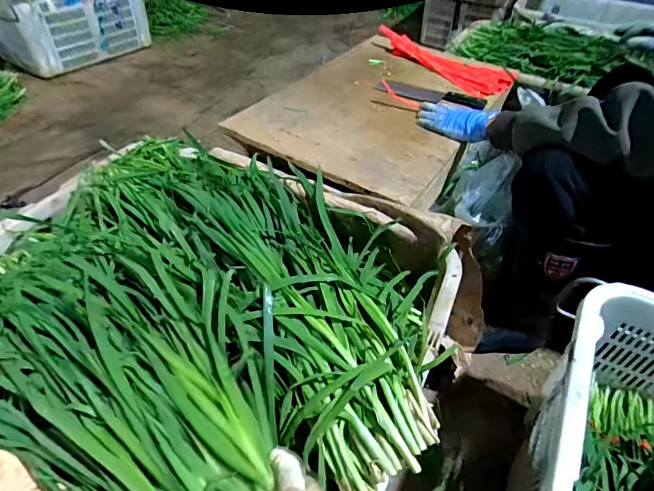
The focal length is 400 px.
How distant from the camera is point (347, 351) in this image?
388 millimetres

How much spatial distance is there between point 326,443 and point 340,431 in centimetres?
1.5

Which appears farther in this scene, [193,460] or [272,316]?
[272,316]

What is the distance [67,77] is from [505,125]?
1.66 meters

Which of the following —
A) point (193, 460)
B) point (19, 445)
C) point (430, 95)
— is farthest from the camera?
point (430, 95)

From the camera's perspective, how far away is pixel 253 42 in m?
1.95

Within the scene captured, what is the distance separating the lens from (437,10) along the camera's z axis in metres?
1.91

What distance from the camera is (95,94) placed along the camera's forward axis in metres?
1.55

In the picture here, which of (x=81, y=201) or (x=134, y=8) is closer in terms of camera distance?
(x=81, y=201)

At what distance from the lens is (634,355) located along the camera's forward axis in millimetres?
615

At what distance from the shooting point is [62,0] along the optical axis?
4.950 ft

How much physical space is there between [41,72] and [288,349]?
1771 mm

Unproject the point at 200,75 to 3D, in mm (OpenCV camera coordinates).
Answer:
(-535, -715, 1707)

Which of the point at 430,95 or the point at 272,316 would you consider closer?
the point at 272,316

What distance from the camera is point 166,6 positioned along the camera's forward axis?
2.04 metres

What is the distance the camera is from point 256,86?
168.8 cm

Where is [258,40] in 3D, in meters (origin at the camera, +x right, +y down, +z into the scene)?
(-0.336, -1.004, 1.980)

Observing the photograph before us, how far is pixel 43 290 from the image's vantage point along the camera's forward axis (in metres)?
0.51

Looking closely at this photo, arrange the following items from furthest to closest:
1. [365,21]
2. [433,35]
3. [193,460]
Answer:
[365,21] → [433,35] → [193,460]

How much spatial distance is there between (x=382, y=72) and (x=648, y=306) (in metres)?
0.78

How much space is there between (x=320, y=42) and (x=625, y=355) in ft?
6.28

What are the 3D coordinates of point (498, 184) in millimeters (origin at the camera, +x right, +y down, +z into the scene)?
(319, -113, 751)

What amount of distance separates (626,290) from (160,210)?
67.9 centimetres
